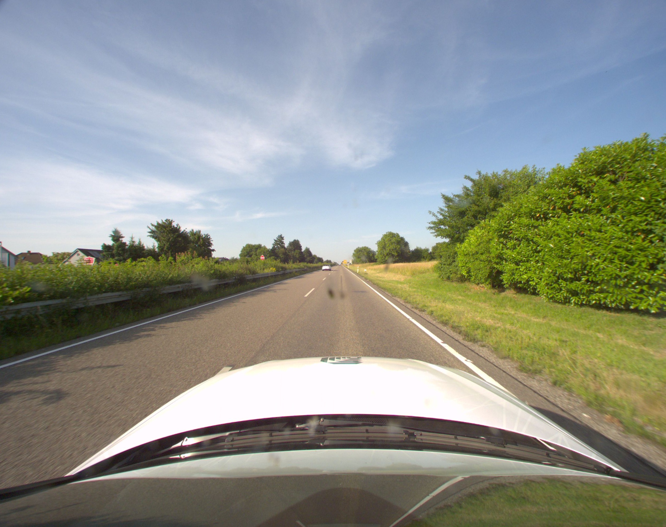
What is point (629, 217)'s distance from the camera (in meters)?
5.79

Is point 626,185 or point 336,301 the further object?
point 336,301

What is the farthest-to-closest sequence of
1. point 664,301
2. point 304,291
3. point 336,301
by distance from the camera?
point 304,291 > point 336,301 > point 664,301

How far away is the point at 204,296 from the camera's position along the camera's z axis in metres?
11.5

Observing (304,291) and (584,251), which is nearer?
(584,251)

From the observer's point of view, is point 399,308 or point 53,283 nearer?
point 53,283

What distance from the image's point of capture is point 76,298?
6077 millimetres

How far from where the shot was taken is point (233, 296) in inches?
484

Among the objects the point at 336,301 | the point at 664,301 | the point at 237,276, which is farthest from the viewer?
the point at 237,276

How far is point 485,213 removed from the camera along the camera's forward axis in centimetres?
1596

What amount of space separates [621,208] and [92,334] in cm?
1263

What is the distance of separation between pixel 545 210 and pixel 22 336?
530 inches

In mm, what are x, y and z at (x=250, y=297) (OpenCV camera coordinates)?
(-4173, 1665, 11882)

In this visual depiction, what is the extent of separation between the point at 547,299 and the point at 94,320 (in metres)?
13.6

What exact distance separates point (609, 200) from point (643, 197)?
23.5 inches

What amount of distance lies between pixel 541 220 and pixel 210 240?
49.0m

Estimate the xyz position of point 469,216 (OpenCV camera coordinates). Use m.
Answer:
(8.19, -2.78, 15.45)

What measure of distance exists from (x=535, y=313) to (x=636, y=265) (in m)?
2.43

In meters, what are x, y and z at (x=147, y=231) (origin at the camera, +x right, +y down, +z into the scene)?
(-28.05, -4.36, 36.71)

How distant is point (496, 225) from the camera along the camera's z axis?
9.86 meters

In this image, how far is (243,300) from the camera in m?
10.8

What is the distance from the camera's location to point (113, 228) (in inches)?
1198

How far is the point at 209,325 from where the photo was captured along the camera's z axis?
6.31m
